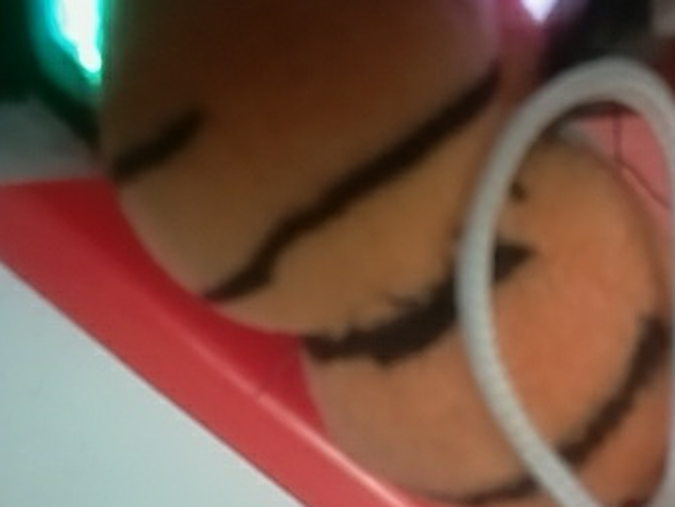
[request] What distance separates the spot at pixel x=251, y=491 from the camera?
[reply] 10.9 cm
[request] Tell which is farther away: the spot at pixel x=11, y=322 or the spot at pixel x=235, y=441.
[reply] the spot at pixel x=11, y=322
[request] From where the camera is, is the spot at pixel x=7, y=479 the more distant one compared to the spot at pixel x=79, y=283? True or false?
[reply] true
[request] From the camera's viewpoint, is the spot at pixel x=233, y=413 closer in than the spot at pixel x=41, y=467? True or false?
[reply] true
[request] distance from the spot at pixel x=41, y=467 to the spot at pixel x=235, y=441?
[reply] 4.5 cm
